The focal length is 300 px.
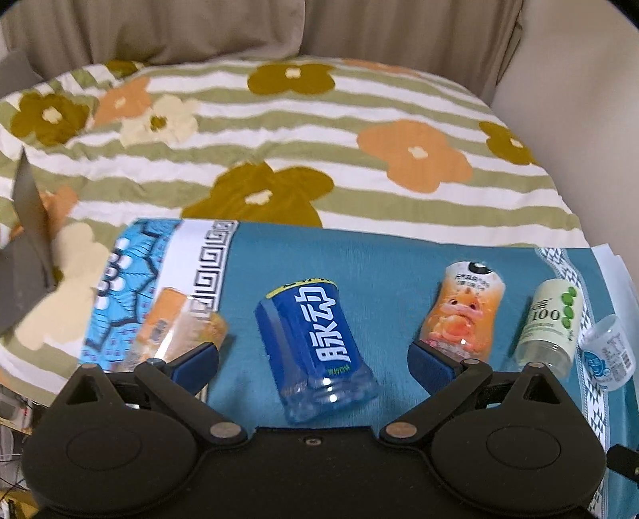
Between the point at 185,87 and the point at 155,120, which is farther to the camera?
the point at 185,87

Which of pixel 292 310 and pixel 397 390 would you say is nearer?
pixel 292 310

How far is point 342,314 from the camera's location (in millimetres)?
192

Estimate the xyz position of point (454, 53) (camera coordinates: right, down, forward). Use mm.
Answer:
(615, -972, 910)

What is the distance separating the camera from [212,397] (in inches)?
8.17

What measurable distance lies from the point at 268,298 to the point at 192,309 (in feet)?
0.17

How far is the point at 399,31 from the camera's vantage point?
85.7cm

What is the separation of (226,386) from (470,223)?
0.55 meters

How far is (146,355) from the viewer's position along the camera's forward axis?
0.16 metres

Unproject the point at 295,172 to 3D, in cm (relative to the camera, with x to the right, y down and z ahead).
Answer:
(-3.7, -21.5, 58.6)

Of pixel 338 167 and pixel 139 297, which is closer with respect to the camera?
pixel 139 297

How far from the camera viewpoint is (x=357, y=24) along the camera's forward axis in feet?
2.78

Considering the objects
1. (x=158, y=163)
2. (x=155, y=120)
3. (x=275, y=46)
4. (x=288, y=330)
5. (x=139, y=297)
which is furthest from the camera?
(x=275, y=46)

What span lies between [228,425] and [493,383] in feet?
0.28

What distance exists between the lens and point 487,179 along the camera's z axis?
621 mm

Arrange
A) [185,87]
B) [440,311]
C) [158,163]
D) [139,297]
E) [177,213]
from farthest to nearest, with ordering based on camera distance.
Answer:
[185,87] → [158,163] → [177,213] → [139,297] → [440,311]

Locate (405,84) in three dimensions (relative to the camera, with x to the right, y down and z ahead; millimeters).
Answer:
(302, -634, 796)

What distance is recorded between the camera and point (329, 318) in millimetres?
183

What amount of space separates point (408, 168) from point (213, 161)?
435 mm

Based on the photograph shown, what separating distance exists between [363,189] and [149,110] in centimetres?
67.7

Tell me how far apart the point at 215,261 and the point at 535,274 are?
1.183 ft

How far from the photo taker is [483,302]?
200mm

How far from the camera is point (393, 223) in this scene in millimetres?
537
